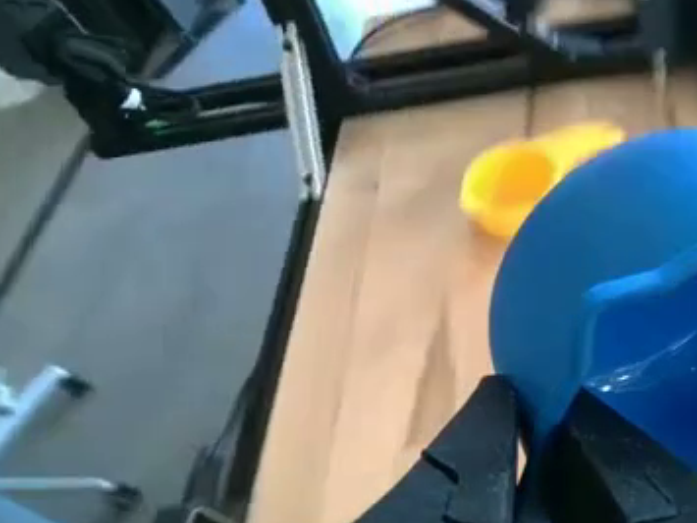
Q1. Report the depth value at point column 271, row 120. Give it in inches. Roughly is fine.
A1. 27 inches

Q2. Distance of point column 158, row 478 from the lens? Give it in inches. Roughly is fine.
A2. 58 inches

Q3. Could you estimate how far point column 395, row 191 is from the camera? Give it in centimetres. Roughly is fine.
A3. 57 centimetres

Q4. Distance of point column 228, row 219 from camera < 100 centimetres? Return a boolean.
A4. False

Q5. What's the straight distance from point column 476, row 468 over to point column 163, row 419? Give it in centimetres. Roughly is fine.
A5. 162 centimetres

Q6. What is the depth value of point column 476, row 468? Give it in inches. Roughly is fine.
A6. 3 inches

